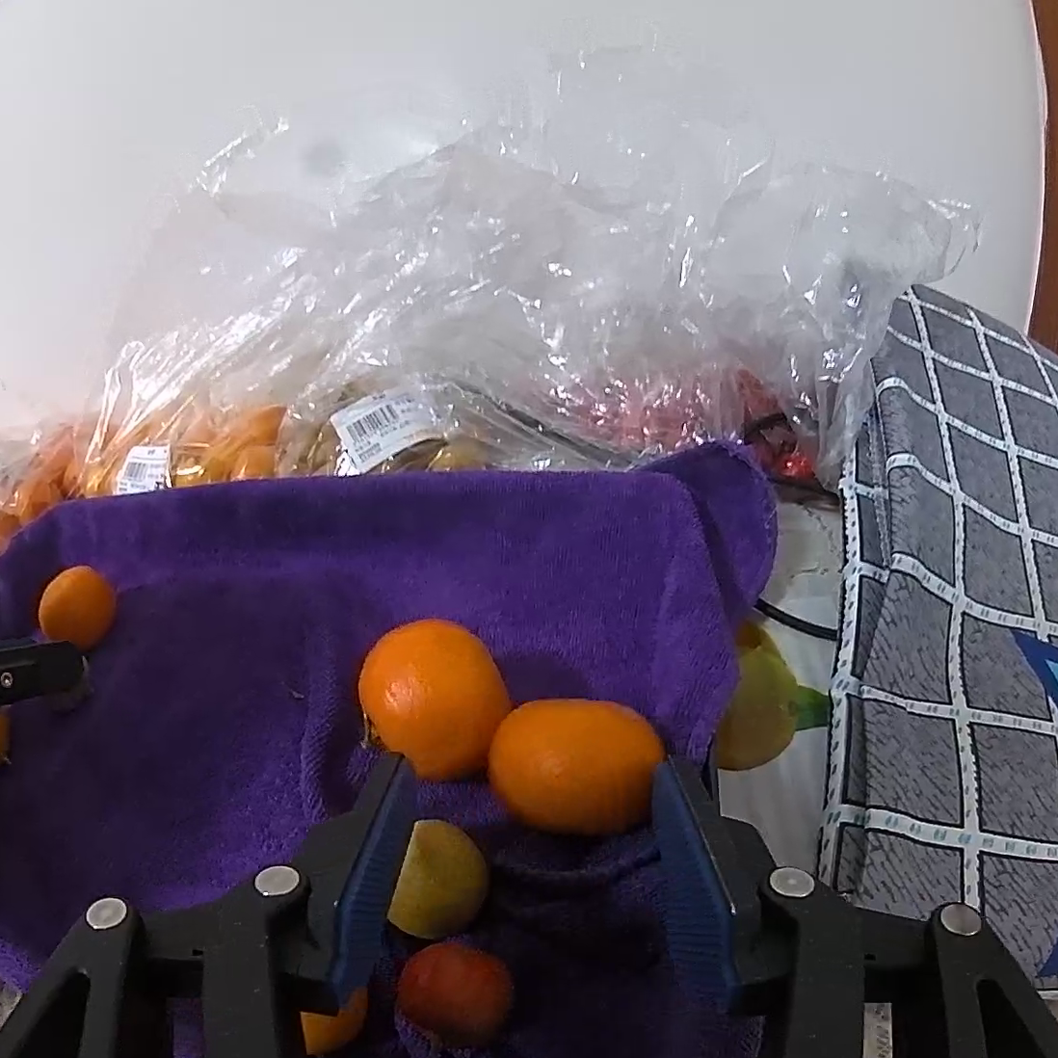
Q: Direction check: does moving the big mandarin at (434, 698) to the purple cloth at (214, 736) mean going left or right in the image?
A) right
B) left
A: B) left
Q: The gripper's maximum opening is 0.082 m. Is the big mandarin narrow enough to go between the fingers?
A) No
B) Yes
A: B) Yes
